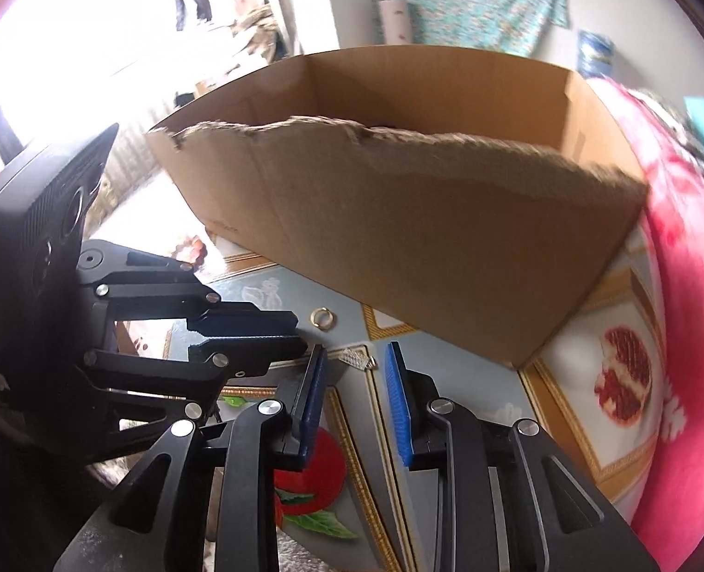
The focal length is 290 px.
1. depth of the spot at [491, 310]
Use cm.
about 10.2 cm
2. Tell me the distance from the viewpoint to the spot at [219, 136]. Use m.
about 0.111 m
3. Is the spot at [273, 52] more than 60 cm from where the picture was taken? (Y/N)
Y
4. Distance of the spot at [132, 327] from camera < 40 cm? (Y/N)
Y
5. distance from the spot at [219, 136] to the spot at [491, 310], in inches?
about 5.6 in
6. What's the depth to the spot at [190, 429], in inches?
about 2.5 in
